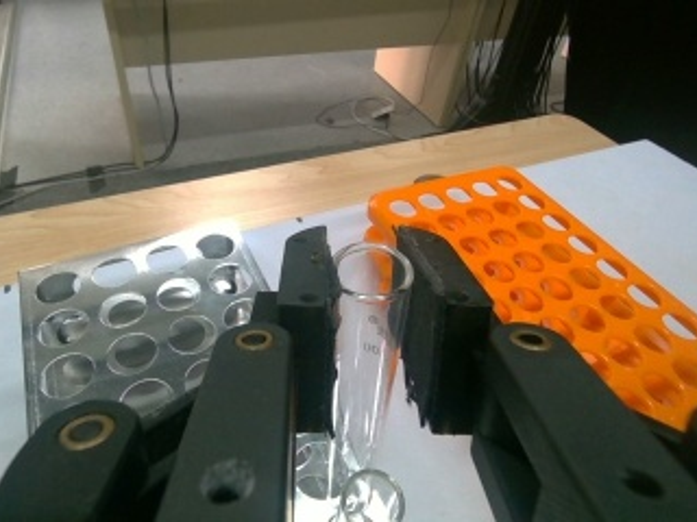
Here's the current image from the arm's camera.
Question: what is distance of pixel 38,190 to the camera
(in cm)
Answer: about 138.3 centimetres

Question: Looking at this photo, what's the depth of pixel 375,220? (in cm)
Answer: about 30.3 centimetres

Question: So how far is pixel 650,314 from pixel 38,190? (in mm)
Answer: about 1605 millimetres

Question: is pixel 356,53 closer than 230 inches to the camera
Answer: yes

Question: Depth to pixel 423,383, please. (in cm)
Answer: about 8.8 centimetres

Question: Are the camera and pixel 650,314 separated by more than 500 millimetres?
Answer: no

